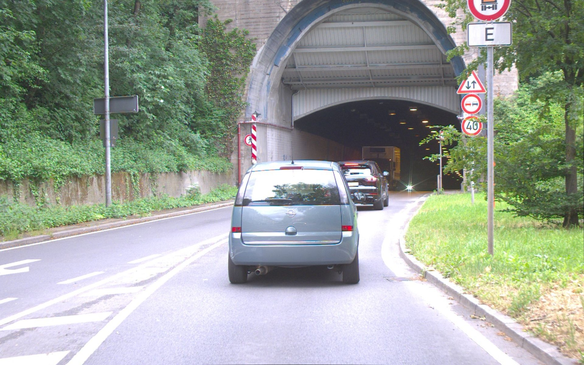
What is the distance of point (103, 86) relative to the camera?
3701cm

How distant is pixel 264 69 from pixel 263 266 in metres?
39.8

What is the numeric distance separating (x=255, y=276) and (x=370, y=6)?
42402mm

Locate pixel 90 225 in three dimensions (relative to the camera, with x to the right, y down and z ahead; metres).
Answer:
(-4.87, 1.13, 25.40)

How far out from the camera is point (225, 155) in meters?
50.2

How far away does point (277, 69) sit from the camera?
53.8m

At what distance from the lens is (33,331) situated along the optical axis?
986cm

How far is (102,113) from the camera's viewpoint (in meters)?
35.1

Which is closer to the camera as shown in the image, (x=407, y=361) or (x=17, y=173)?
(x=407, y=361)

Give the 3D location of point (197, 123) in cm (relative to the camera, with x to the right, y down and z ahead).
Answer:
(-468, -277, 5276)

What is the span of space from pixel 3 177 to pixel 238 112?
27.7 metres

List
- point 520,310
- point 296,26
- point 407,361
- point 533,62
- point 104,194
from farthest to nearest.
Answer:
1. point 296,26
2. point 104,194
3. point 533,62
4. point 520,310
5. point 407,361

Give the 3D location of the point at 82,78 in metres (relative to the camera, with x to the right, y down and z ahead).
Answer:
(-6.16, -2.96, 30.88)

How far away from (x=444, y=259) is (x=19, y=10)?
17.2 m

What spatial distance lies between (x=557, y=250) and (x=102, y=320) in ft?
22.2

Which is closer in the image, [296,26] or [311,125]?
[296,26]

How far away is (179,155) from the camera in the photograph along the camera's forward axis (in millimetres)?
40668

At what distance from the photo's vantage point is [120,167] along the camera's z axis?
3285 centimetres

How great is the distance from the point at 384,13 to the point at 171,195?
66.3 feet

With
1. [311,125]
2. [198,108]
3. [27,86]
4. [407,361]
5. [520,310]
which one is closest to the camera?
[407,361]

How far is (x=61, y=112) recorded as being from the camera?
32.1 metres

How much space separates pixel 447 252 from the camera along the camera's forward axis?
15.5 metres

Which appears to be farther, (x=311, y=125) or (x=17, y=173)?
(x=311, y=125)
